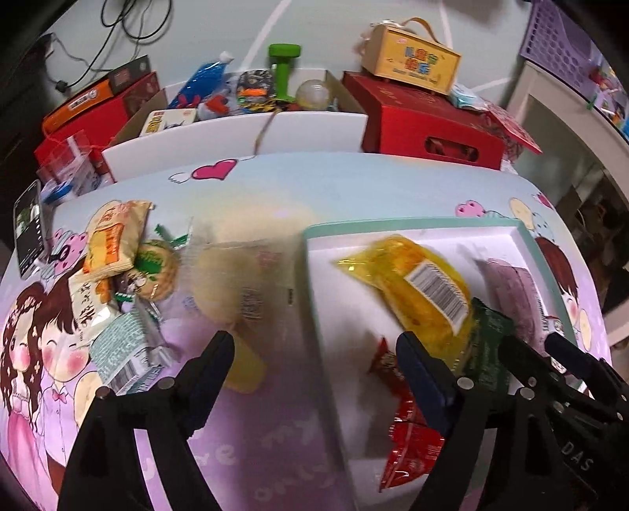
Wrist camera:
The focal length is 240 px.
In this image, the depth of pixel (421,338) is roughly 148mm.
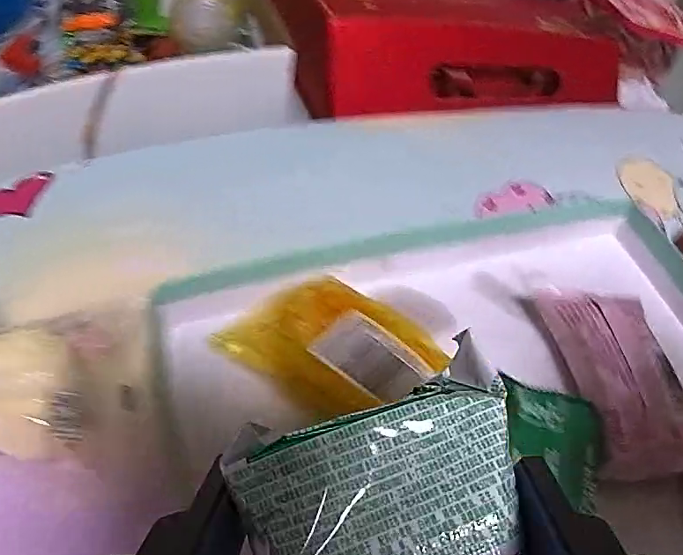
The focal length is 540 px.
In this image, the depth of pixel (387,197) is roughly 331mm.
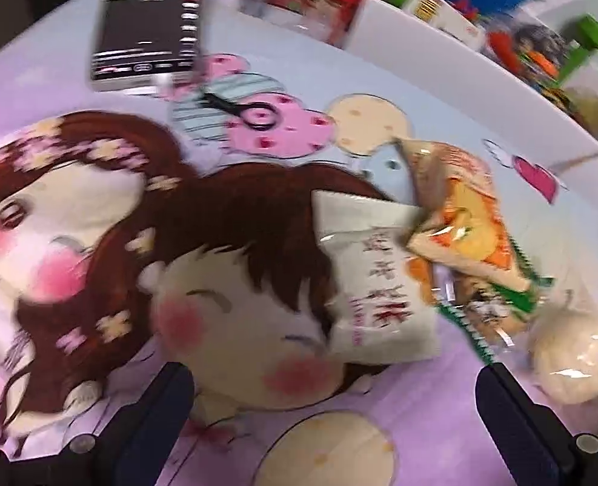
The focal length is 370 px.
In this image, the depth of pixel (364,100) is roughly 251mm.
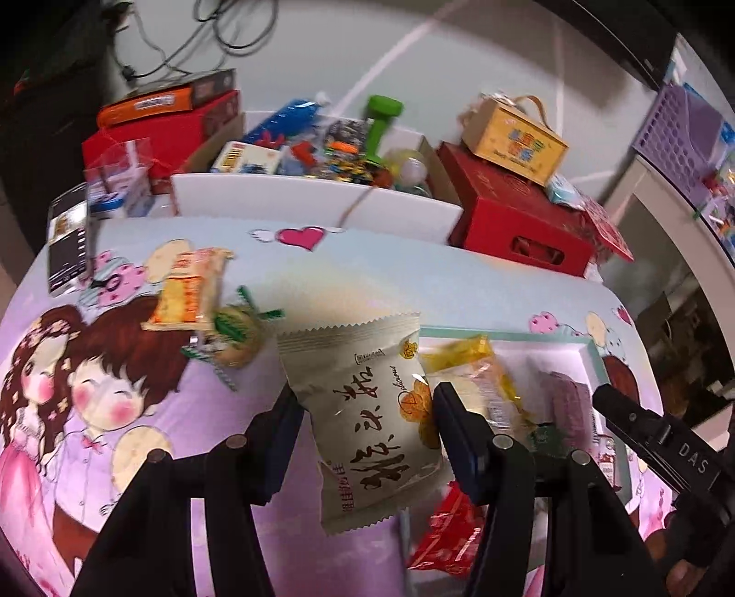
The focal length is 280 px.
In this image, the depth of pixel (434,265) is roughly 334mm.
